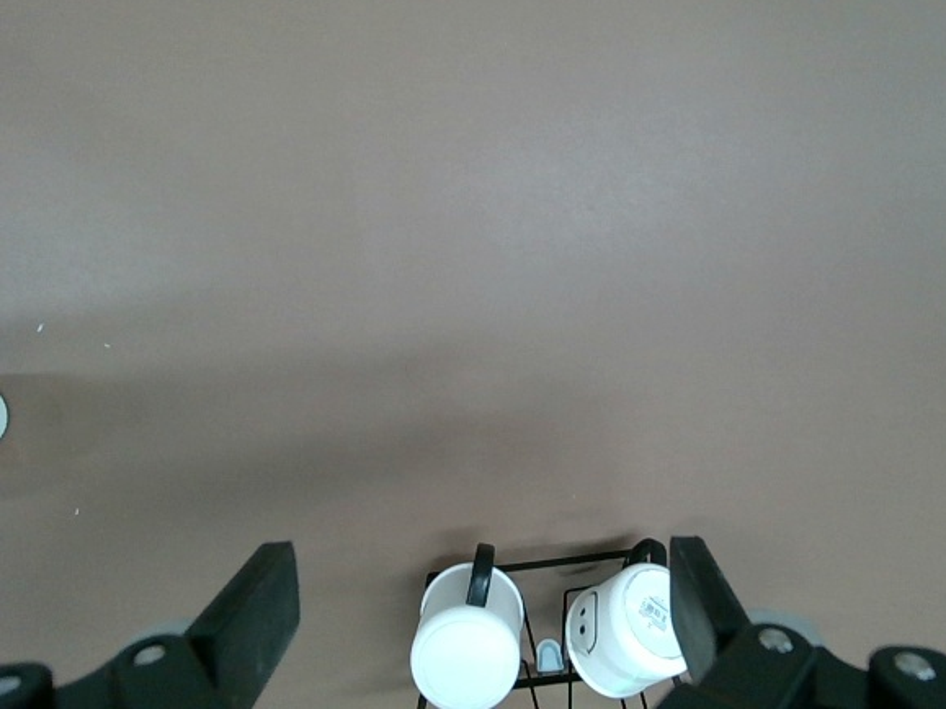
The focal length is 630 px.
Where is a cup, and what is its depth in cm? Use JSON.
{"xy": [466, 642], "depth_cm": 48.5}
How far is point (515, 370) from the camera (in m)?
0.626
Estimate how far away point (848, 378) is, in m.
0.637
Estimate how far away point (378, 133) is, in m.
0.598
